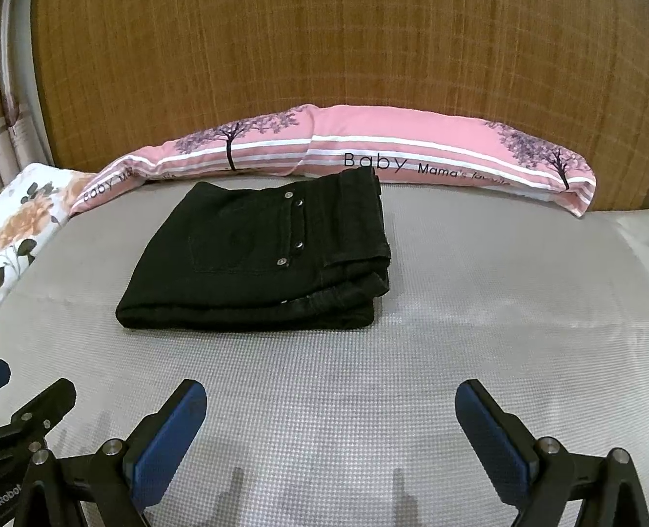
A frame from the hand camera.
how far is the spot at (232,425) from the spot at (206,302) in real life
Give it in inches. It comes to 4.2in.
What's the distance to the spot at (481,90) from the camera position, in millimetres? Roughly 474mm.
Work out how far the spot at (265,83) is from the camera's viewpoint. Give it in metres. Depth: 0.559m.
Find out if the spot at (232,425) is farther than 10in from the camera no
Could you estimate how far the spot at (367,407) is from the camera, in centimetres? Approximately 20.7cm.
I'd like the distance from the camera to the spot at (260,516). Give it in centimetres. Looks like 14.6cm.
